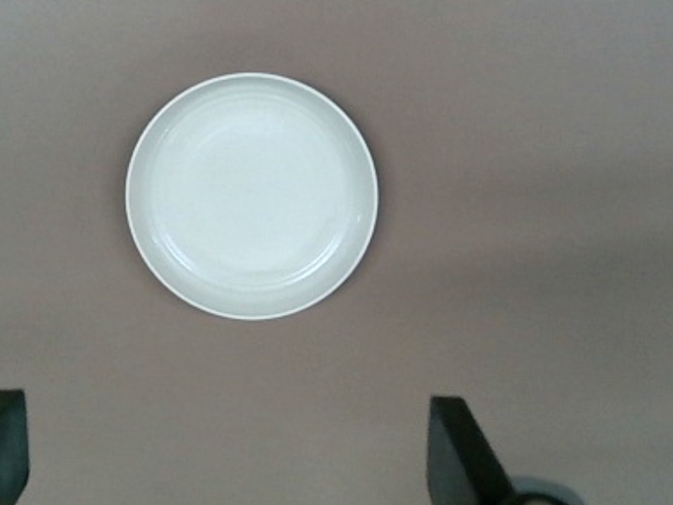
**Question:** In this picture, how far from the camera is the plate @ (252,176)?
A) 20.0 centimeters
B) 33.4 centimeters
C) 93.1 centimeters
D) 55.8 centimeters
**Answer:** D)

